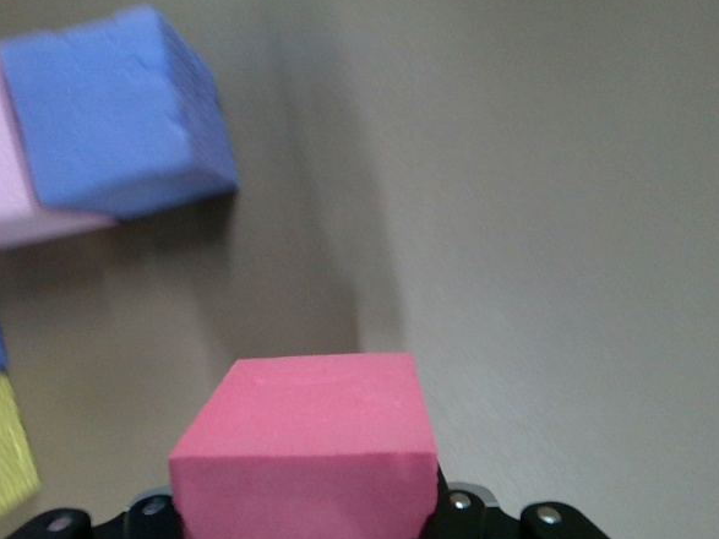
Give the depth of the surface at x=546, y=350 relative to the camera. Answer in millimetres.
Approx. 224 mm
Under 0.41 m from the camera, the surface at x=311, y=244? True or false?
True
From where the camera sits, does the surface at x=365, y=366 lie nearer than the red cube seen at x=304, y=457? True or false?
False
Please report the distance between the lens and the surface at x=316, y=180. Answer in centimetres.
Approx. 22.4 cm
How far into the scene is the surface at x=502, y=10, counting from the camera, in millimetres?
Approx. 221 mm
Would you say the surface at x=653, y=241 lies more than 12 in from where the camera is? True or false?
False
